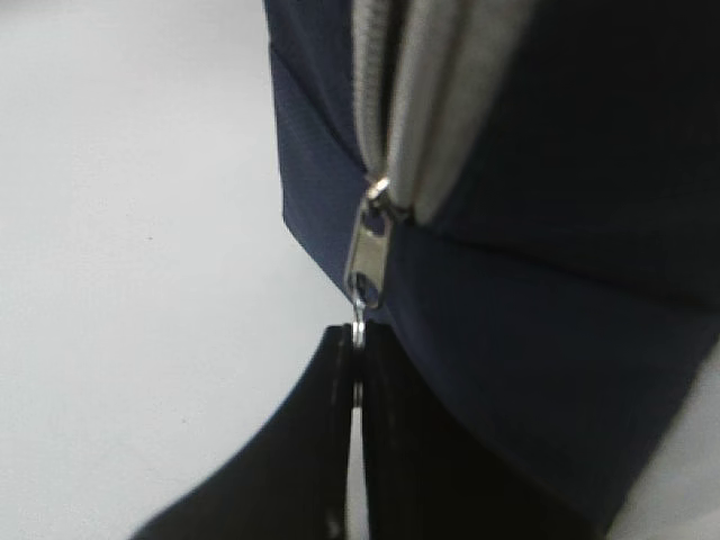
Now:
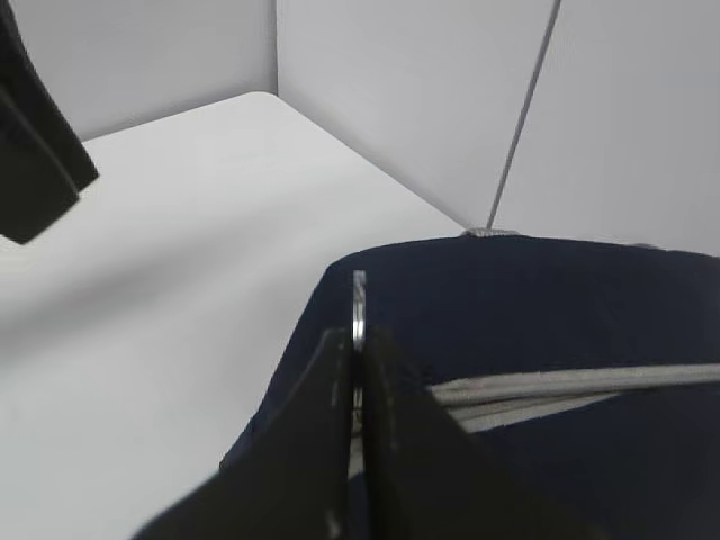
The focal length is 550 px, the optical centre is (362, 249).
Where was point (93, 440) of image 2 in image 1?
[98, 106]
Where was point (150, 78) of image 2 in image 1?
out of view
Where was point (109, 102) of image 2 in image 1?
out of view
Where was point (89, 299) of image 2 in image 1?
out of view
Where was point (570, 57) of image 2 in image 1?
out of view
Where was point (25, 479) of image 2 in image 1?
[4, 155]
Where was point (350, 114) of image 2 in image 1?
out of view
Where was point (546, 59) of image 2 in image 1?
out of view
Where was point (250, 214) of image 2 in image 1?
out of view
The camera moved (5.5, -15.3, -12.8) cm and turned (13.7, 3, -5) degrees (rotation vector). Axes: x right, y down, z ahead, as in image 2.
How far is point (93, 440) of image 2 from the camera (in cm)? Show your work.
Same point in image 1: (98, 106)
Lens distortion: small
With the camera's turn undone = (98, 106) rotated by (-13.7, -3, 5) degrees = (80, 215)
Parallax in y = 215 - 440 = -225 px
Pixels from centre = 215 - 249 = -34 px
Depth = (focal length * move down - pixels from centre * move ahead) / parallax = (550 * (-15.3) - (-34) * (-12.8)) / (-225) = (-8415 - 435.2) / (-225) = -8850.2 / (-225) = 39.3 cm
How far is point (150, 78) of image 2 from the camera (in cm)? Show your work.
Same point in image 1: out of view, so can't triangulate
Depth ~ 69.8 cm
